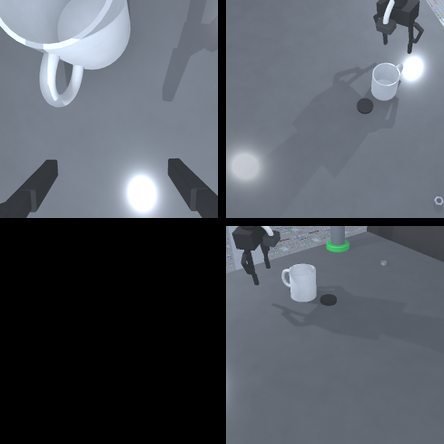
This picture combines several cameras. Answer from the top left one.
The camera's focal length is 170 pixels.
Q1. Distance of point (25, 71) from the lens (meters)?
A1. Around 0.196 meters.

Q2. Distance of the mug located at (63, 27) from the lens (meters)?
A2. Around 0.179 meters.

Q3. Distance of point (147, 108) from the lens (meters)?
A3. Around 0.176 meters.

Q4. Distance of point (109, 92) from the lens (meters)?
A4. Around 0.181 meters.

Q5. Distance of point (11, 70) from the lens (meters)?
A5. Around 0.199 meters.

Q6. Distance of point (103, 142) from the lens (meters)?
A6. Around 0.187 meters.

